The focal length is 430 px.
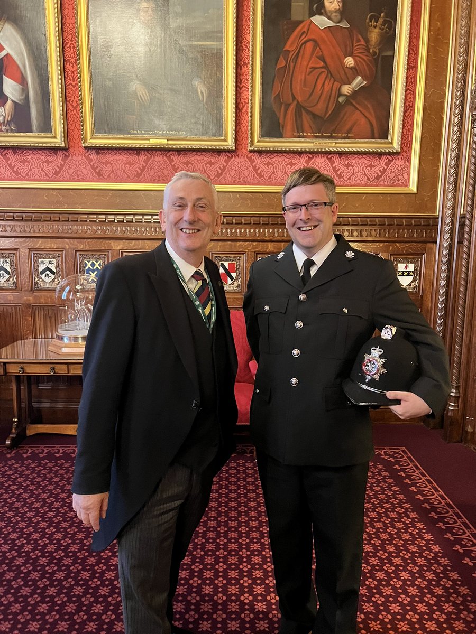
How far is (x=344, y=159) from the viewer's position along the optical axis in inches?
188

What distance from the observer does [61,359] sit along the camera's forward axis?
13.6 ft

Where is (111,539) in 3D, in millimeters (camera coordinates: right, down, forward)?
(-471, 827, 1607)

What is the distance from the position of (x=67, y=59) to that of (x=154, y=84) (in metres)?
0.95

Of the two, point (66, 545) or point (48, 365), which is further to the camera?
point (48, 365)

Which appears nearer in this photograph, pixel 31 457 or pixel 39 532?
pixel 39 532

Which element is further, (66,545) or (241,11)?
(241,11)

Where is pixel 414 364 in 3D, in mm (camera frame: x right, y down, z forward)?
(691, 187, 1688)

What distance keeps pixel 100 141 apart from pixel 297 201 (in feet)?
11.9

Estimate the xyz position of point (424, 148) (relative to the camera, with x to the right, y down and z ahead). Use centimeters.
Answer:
(204, -184, 473)

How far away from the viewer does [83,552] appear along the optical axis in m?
2.79

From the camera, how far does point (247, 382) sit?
4.30 m

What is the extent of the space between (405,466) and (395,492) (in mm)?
543

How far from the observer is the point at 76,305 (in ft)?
15.2

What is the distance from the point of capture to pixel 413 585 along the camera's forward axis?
2.51 meters

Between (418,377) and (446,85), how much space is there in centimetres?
425

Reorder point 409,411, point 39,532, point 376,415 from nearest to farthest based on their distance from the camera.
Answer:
point 409,411
point 39,532
point 376,415

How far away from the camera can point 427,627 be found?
2207 millimetres

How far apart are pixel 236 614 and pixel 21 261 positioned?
4.10 m

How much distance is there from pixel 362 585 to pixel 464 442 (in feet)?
8.59

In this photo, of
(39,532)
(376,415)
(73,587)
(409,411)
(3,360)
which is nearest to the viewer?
(409,411)

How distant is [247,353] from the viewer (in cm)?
436

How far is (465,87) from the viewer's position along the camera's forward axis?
445 cm
